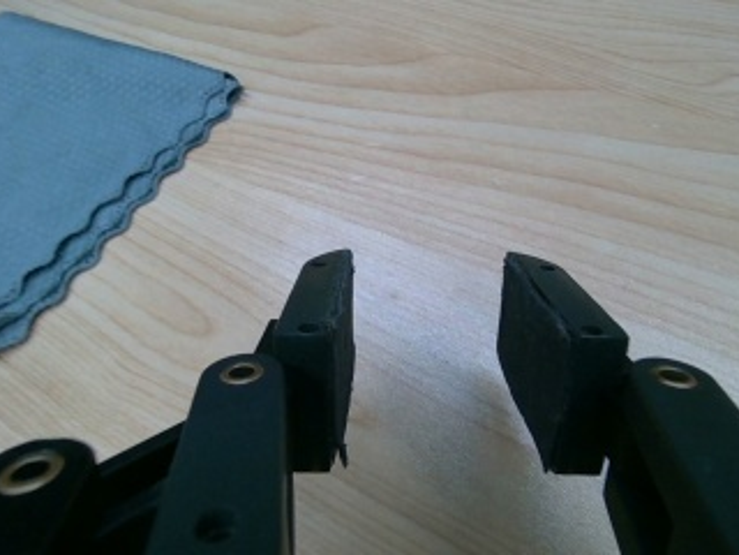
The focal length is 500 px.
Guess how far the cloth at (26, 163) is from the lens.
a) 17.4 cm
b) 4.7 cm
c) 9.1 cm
a

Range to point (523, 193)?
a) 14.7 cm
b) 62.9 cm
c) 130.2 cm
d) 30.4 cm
a

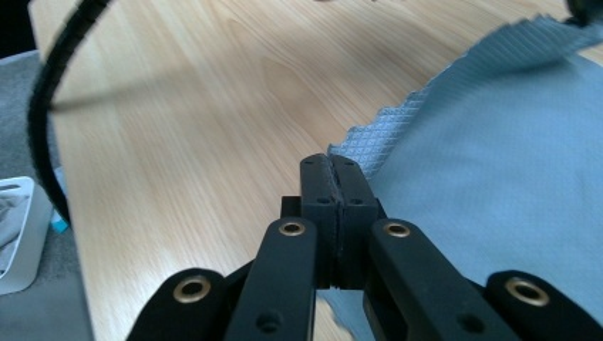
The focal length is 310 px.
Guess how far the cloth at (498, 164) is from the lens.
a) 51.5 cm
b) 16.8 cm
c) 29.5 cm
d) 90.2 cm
b

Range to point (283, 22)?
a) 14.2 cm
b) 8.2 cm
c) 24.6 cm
c

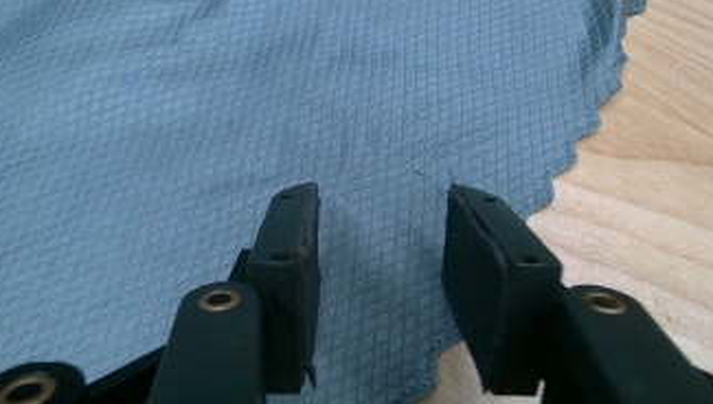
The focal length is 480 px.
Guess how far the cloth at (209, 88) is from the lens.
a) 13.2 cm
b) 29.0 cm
a

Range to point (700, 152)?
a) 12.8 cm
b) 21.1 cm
a

